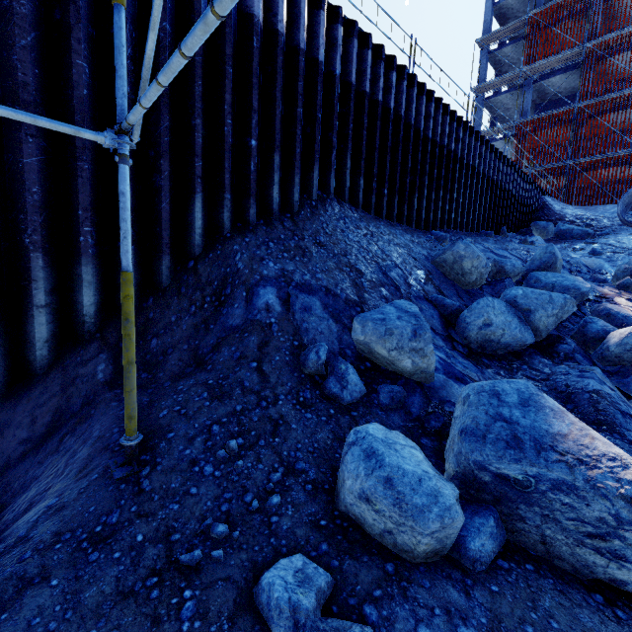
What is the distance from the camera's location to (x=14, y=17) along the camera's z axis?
3477mm

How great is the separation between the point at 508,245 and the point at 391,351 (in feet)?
33.9

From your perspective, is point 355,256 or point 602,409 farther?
point 355,256

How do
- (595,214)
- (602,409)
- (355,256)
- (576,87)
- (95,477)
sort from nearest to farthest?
(95,477)
(602,409)
(355,256)
(595,214)
(576,87)

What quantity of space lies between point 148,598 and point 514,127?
35.8 meters

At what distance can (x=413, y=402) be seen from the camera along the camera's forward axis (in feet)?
12.2

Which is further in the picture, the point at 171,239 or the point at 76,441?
the point at 171,239

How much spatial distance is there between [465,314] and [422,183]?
18.7 ft

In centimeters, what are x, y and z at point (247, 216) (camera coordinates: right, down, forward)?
(-124, -180, 572)

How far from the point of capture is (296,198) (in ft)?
20.9

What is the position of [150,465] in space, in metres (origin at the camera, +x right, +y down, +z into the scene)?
(-1.45, 1.31, 2.78)

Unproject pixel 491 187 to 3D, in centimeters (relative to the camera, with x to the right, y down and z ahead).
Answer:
(728, -536, 1313)

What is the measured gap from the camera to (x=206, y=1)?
489cm

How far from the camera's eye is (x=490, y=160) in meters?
12.7

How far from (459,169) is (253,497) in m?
12.1

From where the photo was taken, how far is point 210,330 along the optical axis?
4.50 meters

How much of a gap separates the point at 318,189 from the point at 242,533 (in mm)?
6381

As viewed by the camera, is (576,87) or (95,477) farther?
(576,87)

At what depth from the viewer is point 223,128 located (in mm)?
5211

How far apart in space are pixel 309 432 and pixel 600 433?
3.56 metres

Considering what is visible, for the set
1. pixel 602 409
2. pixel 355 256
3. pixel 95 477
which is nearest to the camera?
pixel 95 477

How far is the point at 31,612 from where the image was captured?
184cm

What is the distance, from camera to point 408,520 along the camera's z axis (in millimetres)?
1904
